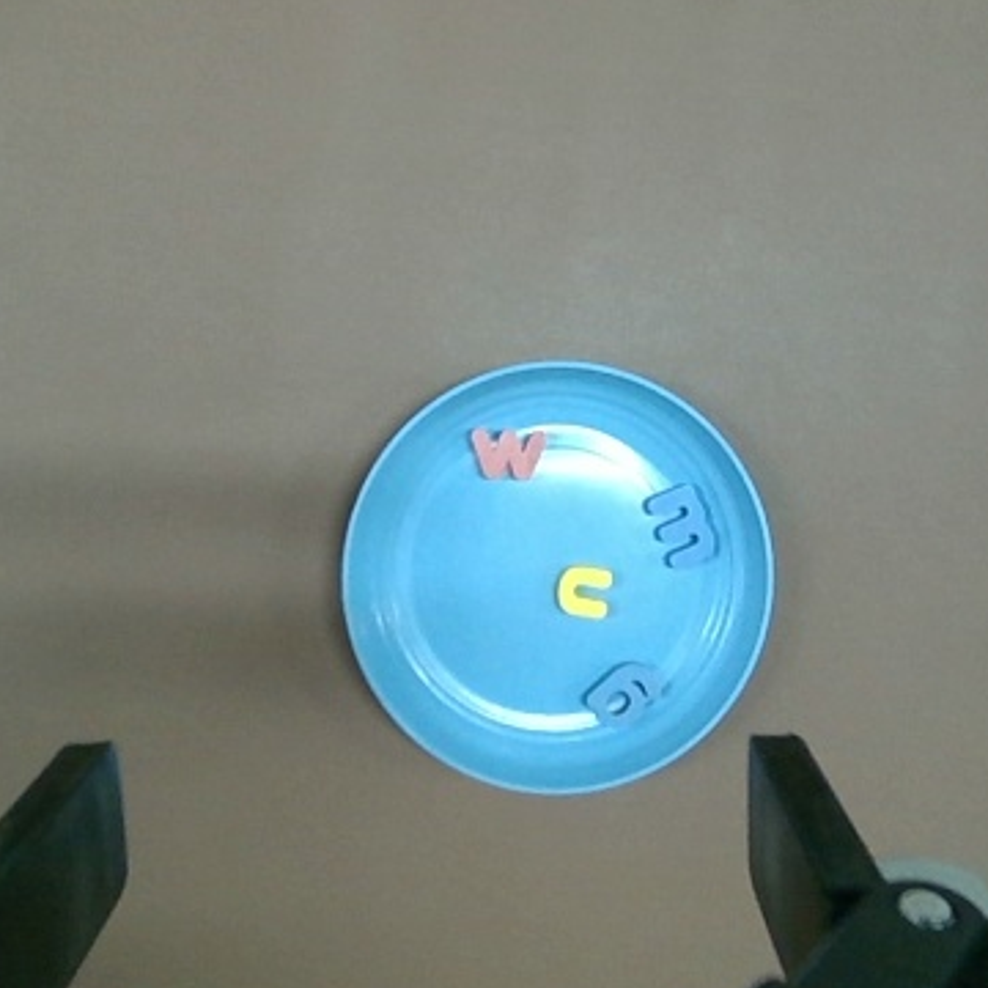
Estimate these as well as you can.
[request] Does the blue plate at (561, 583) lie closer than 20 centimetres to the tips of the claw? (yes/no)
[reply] no
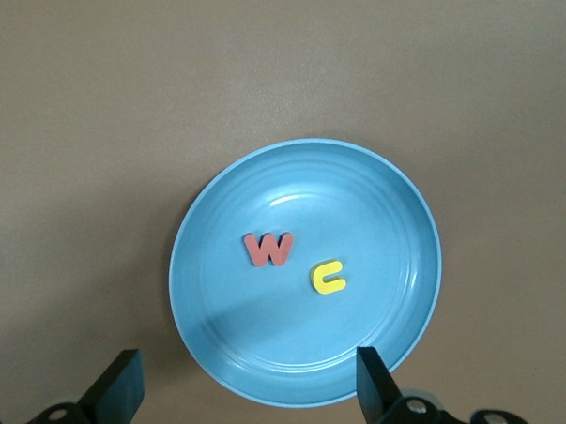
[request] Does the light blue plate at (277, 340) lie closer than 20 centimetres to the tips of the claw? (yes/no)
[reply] yes
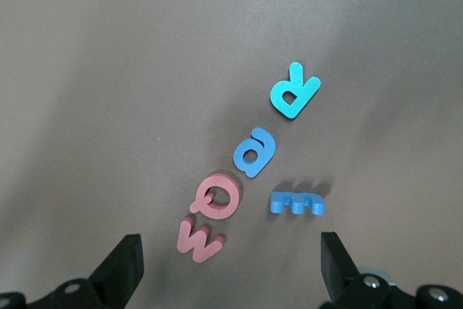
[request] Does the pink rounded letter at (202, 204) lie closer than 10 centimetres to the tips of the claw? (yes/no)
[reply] yes
